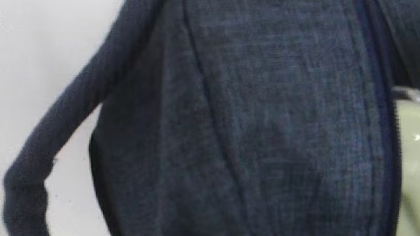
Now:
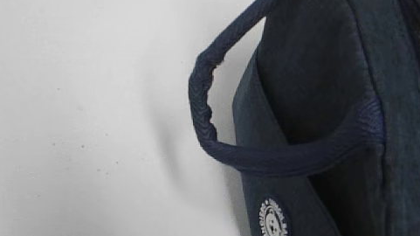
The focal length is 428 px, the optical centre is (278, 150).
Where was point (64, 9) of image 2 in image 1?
out of view
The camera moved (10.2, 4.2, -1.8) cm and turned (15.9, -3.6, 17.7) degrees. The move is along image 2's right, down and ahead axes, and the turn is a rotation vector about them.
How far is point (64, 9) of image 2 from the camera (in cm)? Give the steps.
Match in image 1: out of view, so can't triangulate
Estimated depth ≈ 25.1 cm
